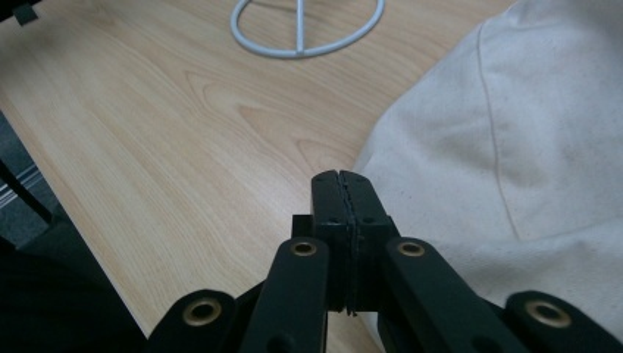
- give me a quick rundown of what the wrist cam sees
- A black gripper with its jaws together points over a pale wood-grain tabletop. Off-white fabric with a visible seam covers the right side, and part of a light-coloured round wire frame shows at the top. Dark floor is visible past the table edge on the left.
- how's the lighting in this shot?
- It's fairly dim, with the lower left corner nearly black.
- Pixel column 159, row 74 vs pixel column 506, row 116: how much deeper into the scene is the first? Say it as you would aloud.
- four inches
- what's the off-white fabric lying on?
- a light wood-grain table
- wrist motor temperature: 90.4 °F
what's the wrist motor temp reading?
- The wrist motor temperature reads 90.4 °F.
